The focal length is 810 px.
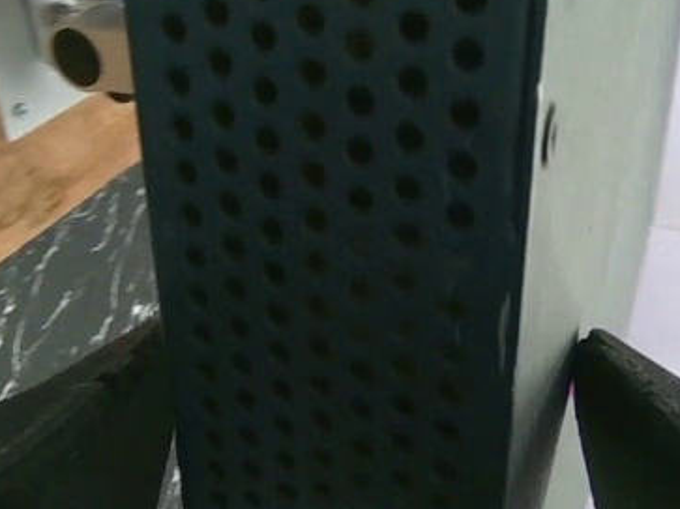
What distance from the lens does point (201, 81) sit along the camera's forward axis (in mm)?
88

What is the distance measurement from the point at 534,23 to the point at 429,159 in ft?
0.056

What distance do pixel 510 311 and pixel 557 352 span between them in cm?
4.2

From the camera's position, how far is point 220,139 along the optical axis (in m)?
0.090

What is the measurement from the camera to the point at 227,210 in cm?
9.4

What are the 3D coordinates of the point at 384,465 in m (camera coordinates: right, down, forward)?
(0.006, 0.026, 0.099)

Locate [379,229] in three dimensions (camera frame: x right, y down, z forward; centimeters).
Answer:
(0.4, -0.3, 8.7)

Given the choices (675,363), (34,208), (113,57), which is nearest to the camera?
(113,57)

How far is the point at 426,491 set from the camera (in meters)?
0.098

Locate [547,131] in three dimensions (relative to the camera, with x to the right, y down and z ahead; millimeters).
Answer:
(21, -12, 80)

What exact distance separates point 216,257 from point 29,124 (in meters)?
0.359

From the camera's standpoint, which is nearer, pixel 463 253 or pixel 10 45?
pixel 463 253

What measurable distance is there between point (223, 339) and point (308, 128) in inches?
1.21

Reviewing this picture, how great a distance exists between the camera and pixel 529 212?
79 millimetres

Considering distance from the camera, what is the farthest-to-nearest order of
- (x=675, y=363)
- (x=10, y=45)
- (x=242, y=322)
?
(x=675, y=363)
(x=10, y=45)
(x=242, y=322)

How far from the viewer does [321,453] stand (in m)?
0.102

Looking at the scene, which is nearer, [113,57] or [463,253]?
[463,253]

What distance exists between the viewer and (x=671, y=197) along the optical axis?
3.462 feet

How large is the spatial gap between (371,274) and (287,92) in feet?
0.071

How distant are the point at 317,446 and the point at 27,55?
1.196 ft

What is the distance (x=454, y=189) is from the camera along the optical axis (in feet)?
0.268

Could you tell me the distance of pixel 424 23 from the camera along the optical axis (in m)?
0.076

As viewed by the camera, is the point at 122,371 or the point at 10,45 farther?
the point at 10,45
